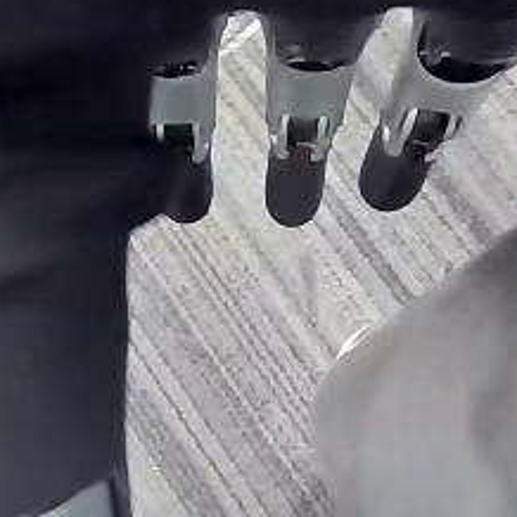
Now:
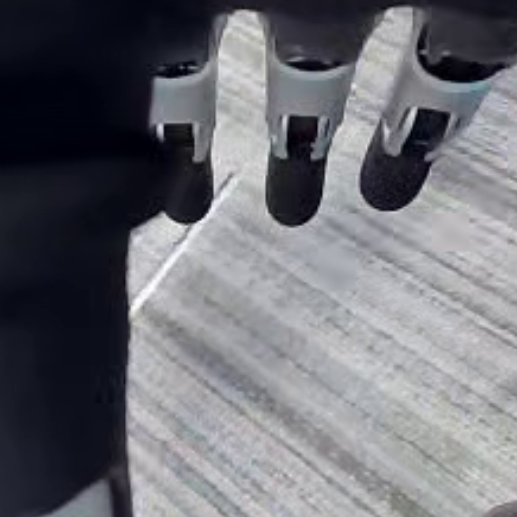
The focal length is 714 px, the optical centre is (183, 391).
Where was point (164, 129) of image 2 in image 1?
on the gripper
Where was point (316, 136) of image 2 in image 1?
on the gripper
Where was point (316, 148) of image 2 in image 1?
on the gripper
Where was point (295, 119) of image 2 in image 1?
on the gripper
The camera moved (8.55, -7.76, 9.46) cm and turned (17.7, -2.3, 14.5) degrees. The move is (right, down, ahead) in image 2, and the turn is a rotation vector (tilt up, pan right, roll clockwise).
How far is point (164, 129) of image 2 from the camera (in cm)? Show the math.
Match in image 1: it moves with the camera, so can't triangulate
Depth ≈ 14.2 cm
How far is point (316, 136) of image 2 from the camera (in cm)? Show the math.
Match in image 1: it moves with the camera, so can't triangulate
Depth ≈ 16.4 cm
